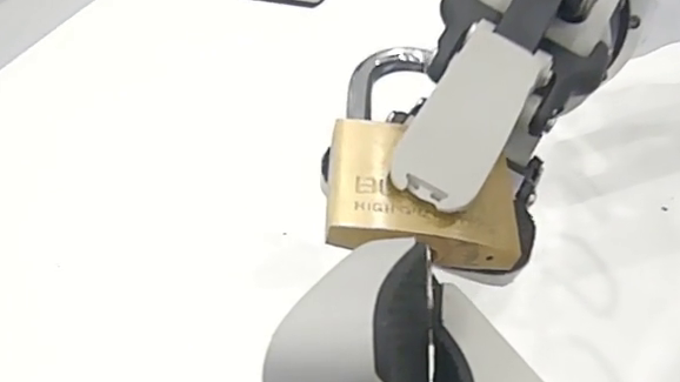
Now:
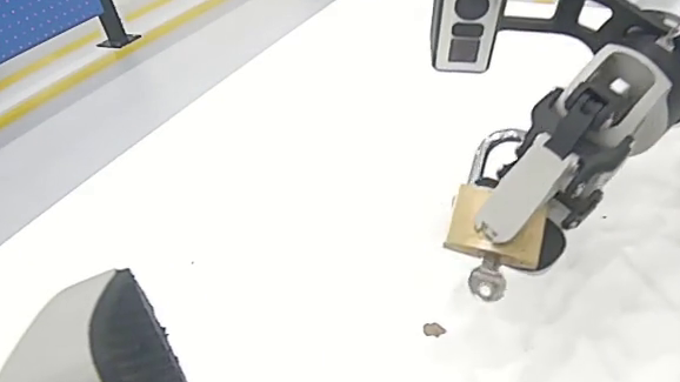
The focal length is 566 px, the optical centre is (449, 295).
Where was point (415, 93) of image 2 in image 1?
[241, 76]
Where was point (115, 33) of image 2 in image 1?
out of view
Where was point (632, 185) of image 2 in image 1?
hidden
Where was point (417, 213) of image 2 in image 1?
[245, 241]
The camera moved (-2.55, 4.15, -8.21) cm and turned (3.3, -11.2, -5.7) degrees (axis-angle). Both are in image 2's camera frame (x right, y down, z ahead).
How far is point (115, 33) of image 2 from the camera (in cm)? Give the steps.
Same point in image 1: out of view, so can't triangulate
Depth by eye: about 227.3 cm
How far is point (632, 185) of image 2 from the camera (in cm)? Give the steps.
Same point in image 1: hidden, so can't triangulate
Depth by eye: about 43.8 cm
